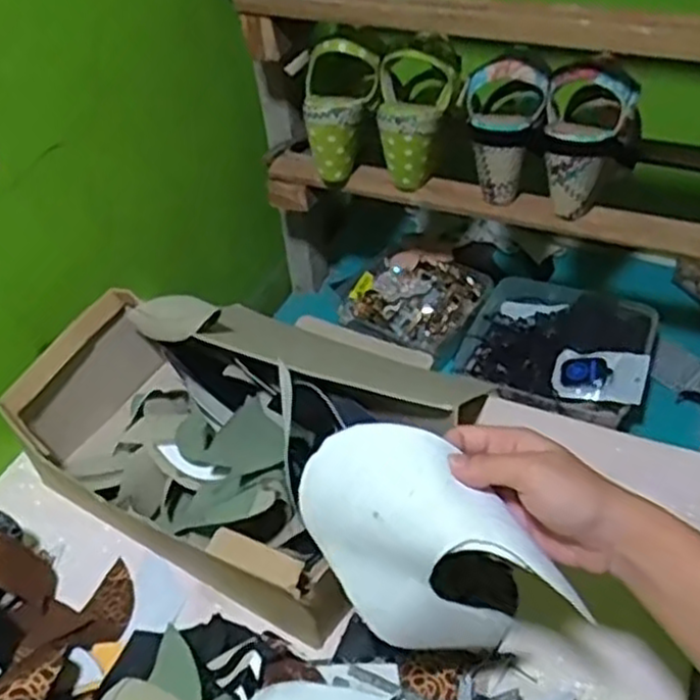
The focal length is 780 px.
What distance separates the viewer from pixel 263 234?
1044 millimetres

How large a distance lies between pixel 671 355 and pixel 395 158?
459 millimetres

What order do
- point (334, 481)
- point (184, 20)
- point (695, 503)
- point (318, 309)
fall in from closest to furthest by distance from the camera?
point (334, 481)
point (695, 503)
point (184, 20)
point (318, 309)

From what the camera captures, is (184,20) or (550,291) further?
(550,291)

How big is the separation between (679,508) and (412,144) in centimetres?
42.6

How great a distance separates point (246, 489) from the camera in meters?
0.627

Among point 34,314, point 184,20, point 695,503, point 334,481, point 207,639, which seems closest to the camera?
point 334,481

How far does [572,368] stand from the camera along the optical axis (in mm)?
880

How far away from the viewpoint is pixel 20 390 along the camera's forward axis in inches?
26.51

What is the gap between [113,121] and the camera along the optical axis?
2.560 feet

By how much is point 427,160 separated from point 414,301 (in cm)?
22.2

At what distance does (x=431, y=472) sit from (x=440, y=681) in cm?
20.5

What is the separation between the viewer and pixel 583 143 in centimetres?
71.9

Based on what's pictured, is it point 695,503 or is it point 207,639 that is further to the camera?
point 695,503

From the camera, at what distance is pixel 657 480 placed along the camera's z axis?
67.8 centimetres

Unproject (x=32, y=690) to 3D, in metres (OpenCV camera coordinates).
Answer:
(-0.218, 0.234, 0.544)

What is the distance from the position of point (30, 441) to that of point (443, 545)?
398 mm

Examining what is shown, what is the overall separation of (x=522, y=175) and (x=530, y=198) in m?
0.028

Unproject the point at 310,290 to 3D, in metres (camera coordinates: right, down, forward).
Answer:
(-0.056, -0.086, 1.124)

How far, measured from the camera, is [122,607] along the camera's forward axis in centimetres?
64.1

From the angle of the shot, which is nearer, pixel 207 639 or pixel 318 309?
pixel 207 639

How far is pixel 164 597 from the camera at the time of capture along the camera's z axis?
2.120ft

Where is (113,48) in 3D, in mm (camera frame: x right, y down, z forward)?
(-228, -291, 754)
